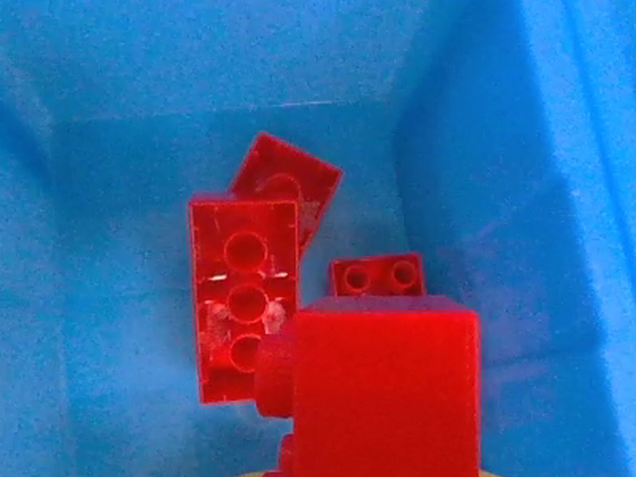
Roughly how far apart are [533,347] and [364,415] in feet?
0.31

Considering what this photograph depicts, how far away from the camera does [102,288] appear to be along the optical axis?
0.22m

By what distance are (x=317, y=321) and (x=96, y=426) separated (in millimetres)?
169

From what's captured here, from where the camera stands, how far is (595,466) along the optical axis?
4.80 inches

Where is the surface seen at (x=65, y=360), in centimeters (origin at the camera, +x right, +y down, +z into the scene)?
(-8.4, 4.1, 20.9)

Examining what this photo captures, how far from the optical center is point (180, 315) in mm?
217

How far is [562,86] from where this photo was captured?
0.440ft

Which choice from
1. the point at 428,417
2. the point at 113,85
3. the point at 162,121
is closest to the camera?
the point at 428,417

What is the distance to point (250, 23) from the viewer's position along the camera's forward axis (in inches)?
7.44

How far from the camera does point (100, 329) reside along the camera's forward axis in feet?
0.70

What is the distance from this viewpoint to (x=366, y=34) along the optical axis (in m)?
0.20

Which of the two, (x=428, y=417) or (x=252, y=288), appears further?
(x=252, y=288)

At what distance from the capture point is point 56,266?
21.3 cm

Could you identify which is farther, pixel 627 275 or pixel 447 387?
pixel 627 275

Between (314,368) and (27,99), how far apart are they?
176 millimetres

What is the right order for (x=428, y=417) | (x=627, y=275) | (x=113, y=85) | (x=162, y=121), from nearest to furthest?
(x=428, y=417)
(x=627, y=275)
(x=113, y=85)
(x=162, y=121)

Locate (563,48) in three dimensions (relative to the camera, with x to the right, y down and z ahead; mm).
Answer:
(54, -42, 137)

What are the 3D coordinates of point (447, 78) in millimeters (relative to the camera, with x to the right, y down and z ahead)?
(38, -47, 184)

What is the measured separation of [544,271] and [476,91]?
55mm

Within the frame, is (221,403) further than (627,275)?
Yes

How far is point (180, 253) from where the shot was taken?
223 millimetres

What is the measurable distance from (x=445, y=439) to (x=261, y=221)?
0.14 meters

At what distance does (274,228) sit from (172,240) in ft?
0.16
